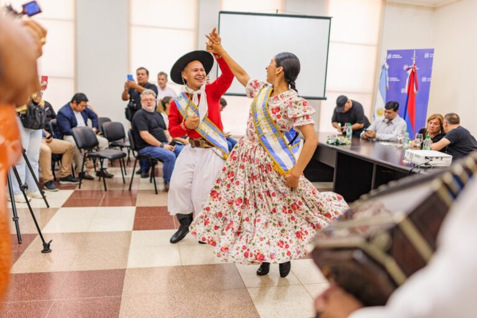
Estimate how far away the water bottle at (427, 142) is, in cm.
400.0
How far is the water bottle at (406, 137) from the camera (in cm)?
450.4
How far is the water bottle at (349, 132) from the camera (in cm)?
499.6
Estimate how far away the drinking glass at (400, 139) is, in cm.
474.6
